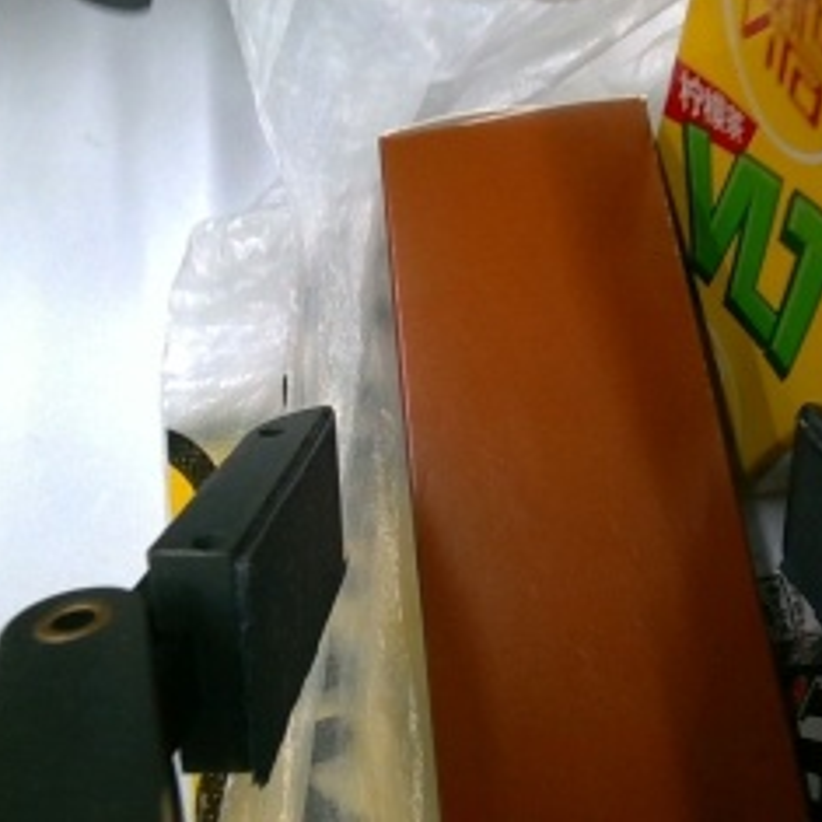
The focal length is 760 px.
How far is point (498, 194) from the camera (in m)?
0.126
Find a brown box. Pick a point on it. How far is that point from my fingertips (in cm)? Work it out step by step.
Where the fingertips would meet: at (559, 447), depth ≈ 11.2 cm
Brown box: at (564, 470), depth ≈ 11.0 cm
Ahead = object depth - fingertip depth = 11.0 - 11.2 = -0.2 cm
Right of the fingertips ≈ 0.1 cm
Down from the fingertips ≈ 0.3 cm
Total distance = sqrt(ahead^2 + right^2 + down^2) = sqrt((-0.2)^2 + 0.1^2 + 0.3^2) = 0.4 cm
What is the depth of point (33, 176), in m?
0.203
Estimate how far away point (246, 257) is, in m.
0.170
